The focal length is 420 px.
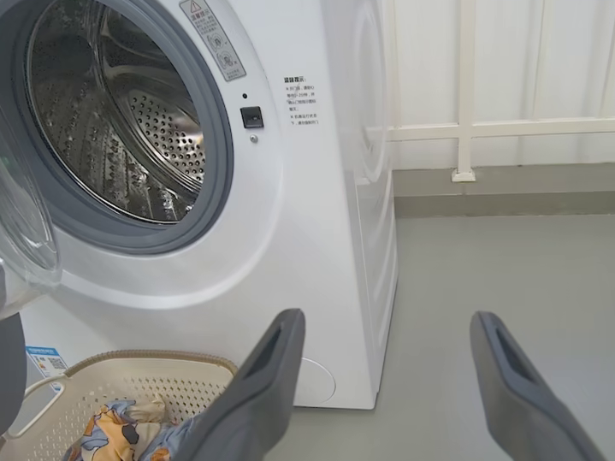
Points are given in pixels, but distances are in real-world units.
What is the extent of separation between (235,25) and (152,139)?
1.403 ft

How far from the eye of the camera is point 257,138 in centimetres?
47.1

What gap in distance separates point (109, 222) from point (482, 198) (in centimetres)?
91.8

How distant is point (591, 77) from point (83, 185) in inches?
47.44

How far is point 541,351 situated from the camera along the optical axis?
2.191ft

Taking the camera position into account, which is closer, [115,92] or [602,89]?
[115,92]

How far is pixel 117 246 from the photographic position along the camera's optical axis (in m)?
0.603

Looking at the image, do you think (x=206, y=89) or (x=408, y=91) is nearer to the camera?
(x=206, y=89)

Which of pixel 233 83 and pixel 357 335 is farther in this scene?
pixel 357 335

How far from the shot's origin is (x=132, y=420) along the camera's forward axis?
625 millimetres

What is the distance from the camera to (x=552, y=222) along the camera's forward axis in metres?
1.062

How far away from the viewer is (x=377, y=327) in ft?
2.110

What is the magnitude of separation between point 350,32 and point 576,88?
945 mm

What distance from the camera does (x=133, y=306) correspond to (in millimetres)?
625

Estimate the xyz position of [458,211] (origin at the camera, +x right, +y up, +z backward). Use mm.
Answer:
(424, 54, -1171)

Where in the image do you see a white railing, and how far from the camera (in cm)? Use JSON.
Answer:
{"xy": [596, 124], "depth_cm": 106.2}

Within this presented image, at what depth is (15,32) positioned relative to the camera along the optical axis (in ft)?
1.682

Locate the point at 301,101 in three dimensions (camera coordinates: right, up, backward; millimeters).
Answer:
(-5, 123, -423)
